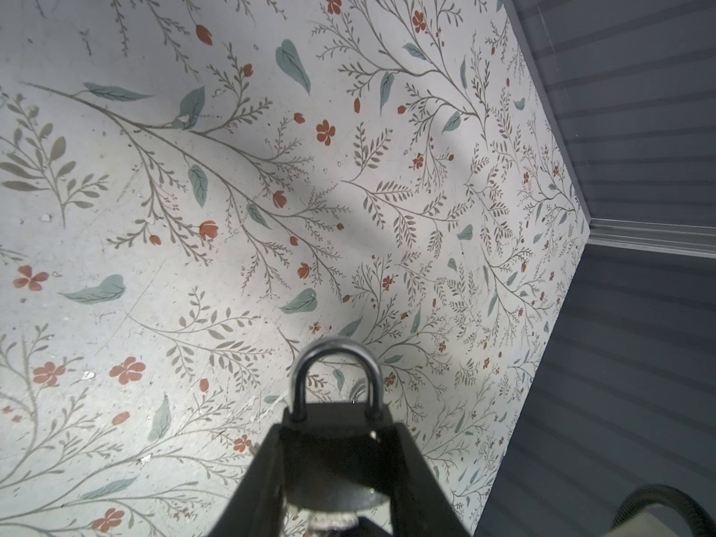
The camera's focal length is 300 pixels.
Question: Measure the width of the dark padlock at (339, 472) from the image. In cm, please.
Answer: 3.2 cm

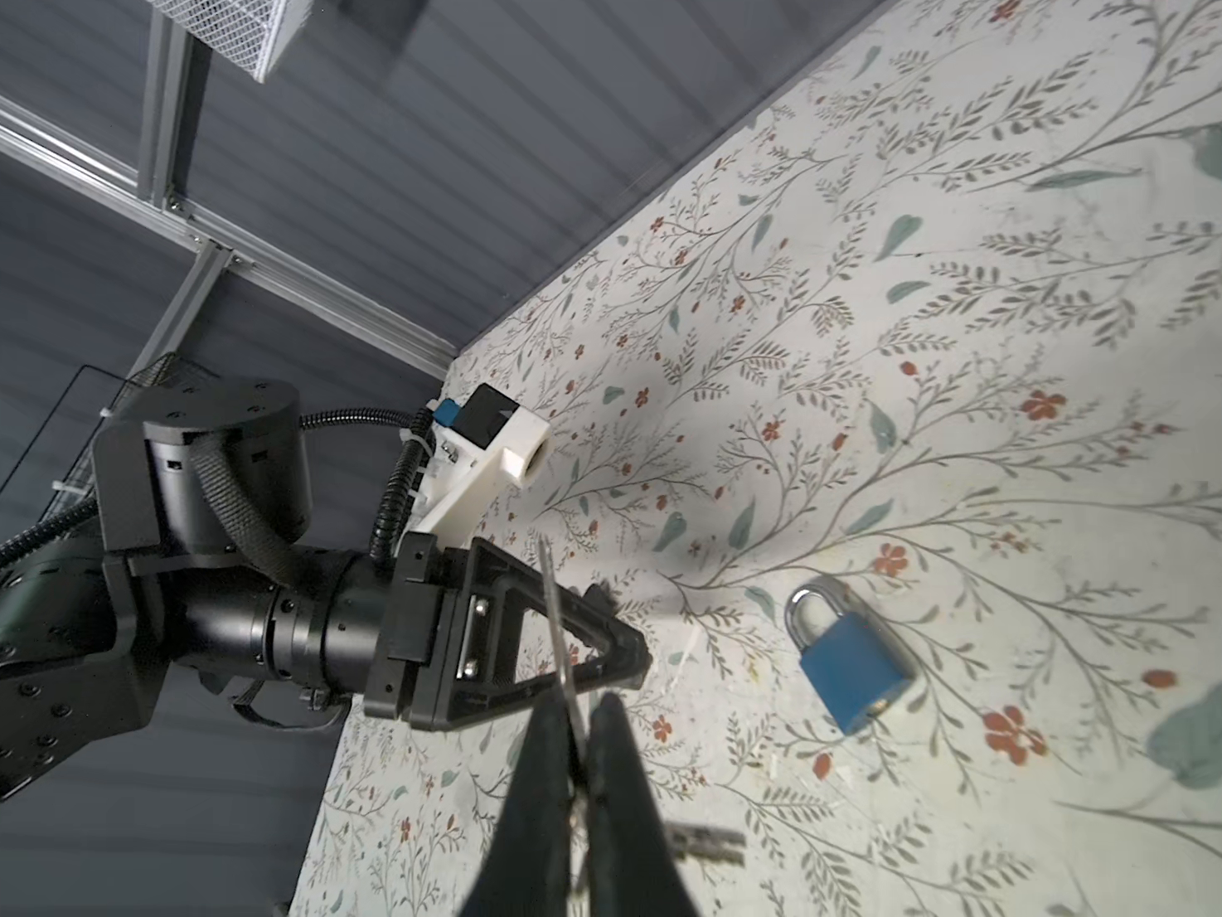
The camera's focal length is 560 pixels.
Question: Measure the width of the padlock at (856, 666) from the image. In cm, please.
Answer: 3.8 cm

